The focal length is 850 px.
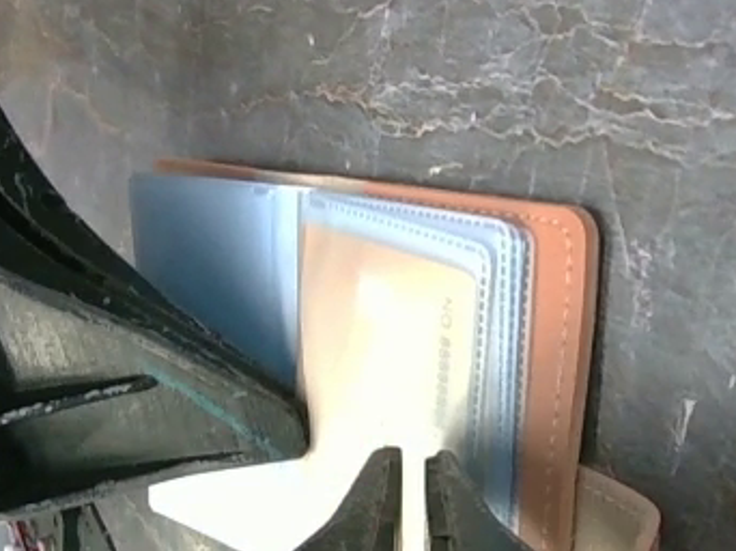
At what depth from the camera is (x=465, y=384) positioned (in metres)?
0.147

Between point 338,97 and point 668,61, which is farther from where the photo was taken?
point 338,97

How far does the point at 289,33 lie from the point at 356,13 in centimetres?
2.7

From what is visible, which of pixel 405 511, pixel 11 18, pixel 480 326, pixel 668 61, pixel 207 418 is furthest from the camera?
pixel 11 18

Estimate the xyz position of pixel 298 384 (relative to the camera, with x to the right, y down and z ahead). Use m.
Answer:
(-0.016, 0.025, 0.191)

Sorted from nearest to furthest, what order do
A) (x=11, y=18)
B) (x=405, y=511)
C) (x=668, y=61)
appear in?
(x=668, y=61), (x=405, y=511), (x=11, y=18)

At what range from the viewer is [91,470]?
0.200 m

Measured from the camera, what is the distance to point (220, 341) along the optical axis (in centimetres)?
19.7

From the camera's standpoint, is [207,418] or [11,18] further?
[11,18]

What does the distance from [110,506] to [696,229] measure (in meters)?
0.320

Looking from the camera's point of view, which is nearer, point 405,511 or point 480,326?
point 480,326

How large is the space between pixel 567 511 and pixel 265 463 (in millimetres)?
81

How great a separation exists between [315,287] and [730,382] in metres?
0.094

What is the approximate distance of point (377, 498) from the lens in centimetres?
11.4

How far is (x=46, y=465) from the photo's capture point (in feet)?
0.662

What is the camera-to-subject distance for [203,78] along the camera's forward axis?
237 mm

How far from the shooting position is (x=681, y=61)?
0.370 feet

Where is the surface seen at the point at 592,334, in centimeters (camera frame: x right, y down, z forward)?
(3.5, 0.9, 12.9)

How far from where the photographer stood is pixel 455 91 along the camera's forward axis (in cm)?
15.1

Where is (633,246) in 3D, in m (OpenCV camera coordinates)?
(0.039, -0.004, 0.121)

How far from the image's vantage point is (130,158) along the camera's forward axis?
291 millimetres

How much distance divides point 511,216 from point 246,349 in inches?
3.63
